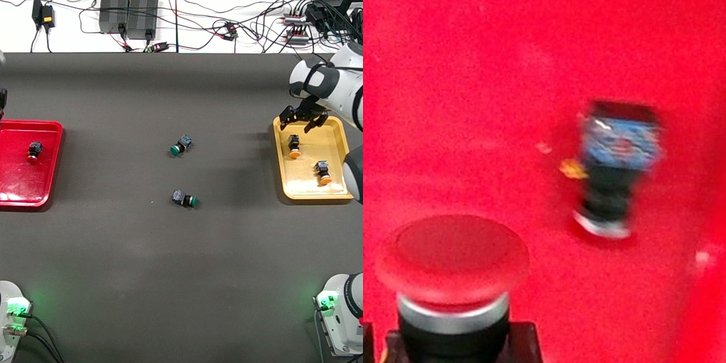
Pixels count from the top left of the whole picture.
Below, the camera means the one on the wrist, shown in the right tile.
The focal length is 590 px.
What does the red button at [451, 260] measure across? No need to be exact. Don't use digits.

four centimetres

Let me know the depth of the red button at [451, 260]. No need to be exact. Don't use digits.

fifteen centimetres

